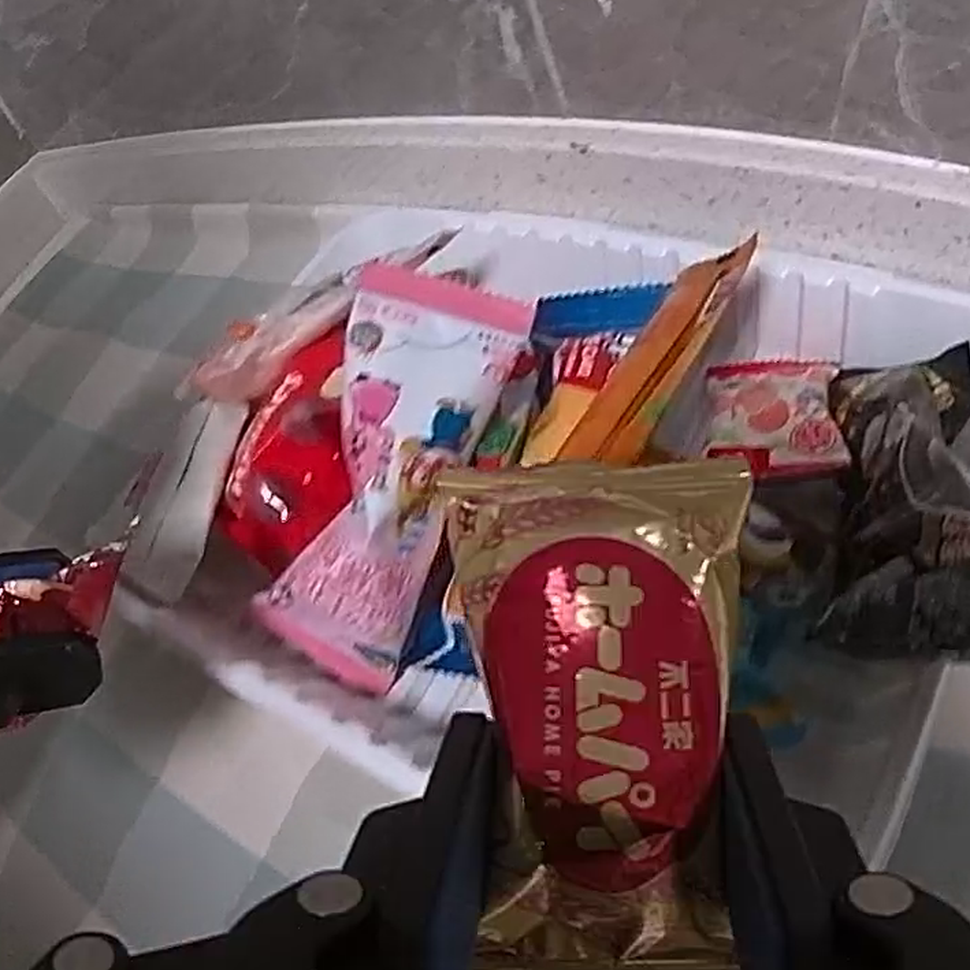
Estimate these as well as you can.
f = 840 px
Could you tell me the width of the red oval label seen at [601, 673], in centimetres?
2.8 cm
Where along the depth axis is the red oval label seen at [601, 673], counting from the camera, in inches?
4.1 in
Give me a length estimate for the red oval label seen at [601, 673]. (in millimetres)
45 mm
